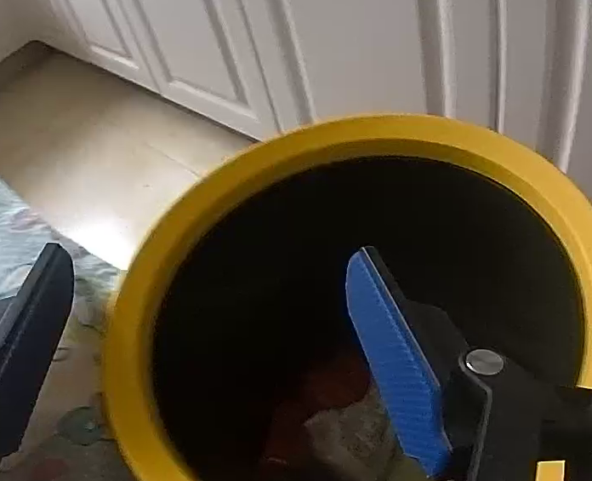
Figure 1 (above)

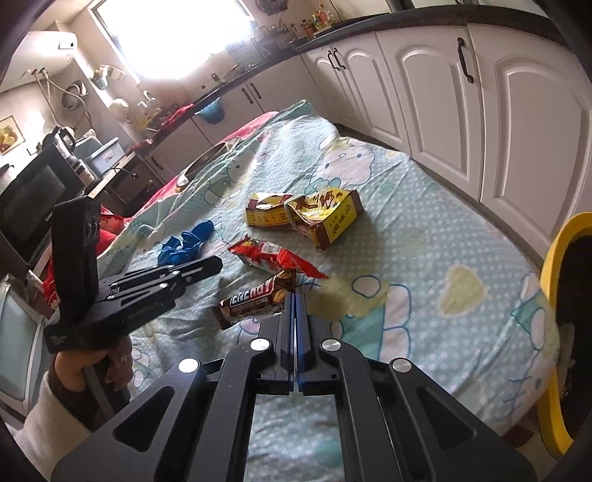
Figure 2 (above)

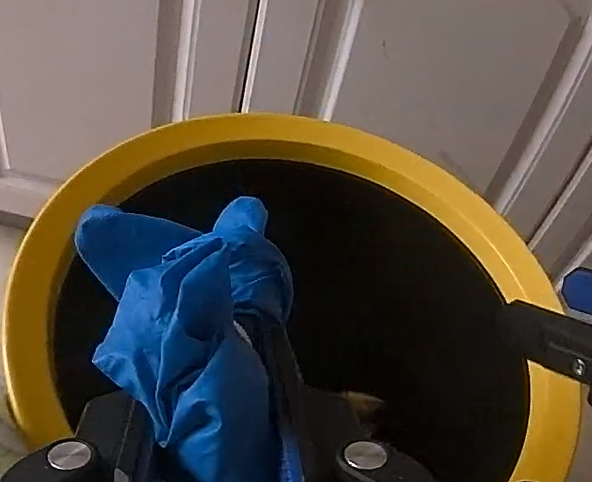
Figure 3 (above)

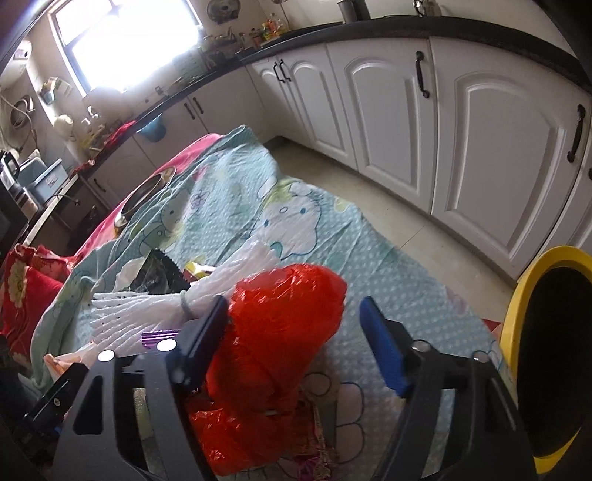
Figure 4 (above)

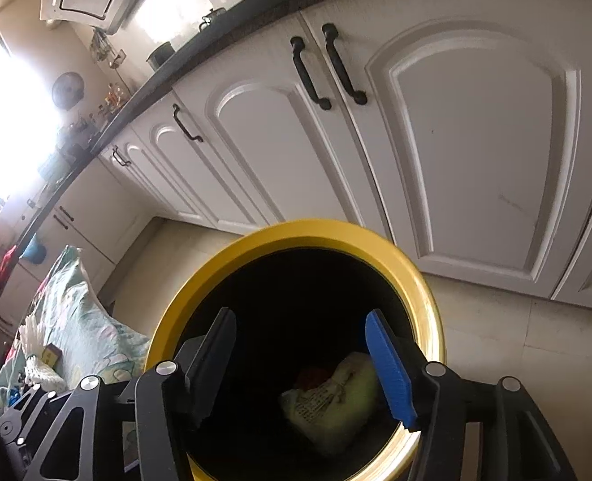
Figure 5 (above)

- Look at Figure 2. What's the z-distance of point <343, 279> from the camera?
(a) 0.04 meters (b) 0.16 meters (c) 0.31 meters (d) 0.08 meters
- b
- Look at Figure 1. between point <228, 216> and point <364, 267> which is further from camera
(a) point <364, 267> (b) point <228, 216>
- b
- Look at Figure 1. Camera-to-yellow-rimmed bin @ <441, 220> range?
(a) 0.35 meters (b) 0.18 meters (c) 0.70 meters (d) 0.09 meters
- a
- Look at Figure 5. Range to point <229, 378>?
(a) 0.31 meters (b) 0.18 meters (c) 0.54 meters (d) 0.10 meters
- a
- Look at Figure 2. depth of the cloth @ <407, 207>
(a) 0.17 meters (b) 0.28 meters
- a
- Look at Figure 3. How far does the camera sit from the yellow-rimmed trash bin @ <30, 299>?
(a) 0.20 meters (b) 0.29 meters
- a
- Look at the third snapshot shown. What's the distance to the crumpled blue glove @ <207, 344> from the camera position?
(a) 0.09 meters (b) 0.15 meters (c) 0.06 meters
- a
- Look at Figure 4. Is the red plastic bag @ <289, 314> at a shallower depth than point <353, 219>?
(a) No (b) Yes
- b
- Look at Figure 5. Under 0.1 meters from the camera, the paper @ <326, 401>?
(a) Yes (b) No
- b
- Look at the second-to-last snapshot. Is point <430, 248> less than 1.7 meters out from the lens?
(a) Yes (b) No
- a
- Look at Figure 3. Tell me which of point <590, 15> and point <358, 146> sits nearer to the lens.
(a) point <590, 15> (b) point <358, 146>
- b
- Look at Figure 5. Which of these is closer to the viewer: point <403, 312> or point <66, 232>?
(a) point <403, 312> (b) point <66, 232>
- a
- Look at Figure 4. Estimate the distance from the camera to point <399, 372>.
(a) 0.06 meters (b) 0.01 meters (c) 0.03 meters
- a
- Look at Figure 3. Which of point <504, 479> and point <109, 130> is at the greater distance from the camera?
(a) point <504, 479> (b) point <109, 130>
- b
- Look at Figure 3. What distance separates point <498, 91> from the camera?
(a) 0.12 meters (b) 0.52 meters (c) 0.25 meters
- b
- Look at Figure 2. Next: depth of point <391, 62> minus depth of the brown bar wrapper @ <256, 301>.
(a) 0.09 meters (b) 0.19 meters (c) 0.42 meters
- c
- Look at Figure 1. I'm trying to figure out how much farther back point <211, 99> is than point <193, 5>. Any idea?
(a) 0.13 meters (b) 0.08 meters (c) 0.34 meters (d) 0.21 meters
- d
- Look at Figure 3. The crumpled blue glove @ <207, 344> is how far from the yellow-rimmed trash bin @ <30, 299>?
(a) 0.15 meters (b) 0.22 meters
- a
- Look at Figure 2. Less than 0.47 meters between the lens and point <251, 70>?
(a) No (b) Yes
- a
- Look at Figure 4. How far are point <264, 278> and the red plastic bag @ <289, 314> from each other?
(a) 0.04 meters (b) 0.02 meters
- b
